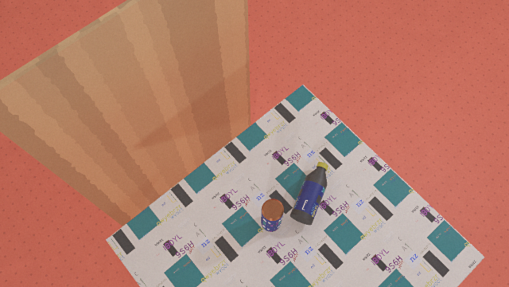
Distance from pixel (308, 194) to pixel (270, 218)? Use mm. 147 millimeters
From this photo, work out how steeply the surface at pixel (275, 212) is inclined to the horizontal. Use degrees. 1 degree
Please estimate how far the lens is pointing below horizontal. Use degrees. 67 degrees
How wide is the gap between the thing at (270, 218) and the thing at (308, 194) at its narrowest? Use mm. 23 millimeters
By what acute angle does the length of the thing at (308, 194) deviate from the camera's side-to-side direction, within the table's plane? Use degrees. 66 degrees
